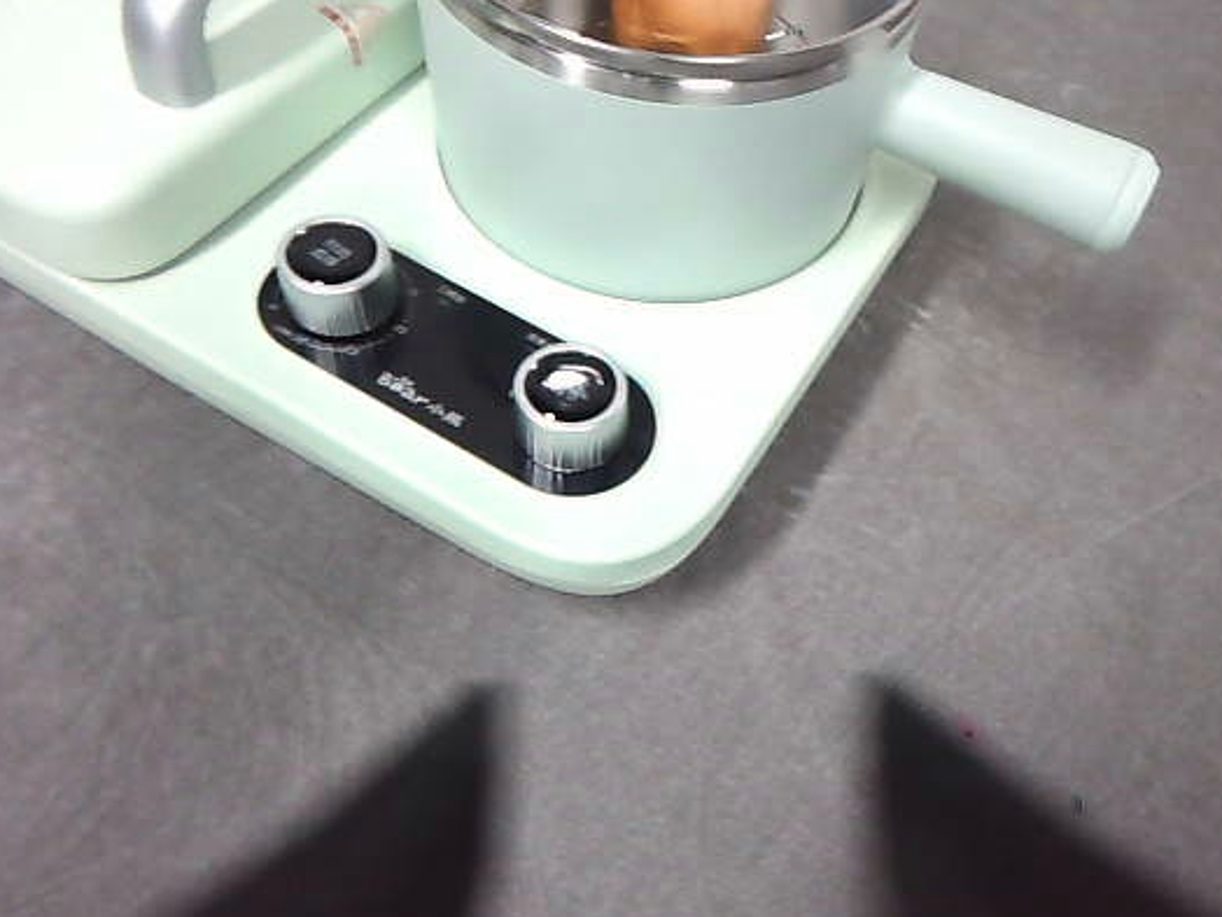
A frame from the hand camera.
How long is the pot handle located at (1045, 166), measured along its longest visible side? It comes to about 8 centimeters.
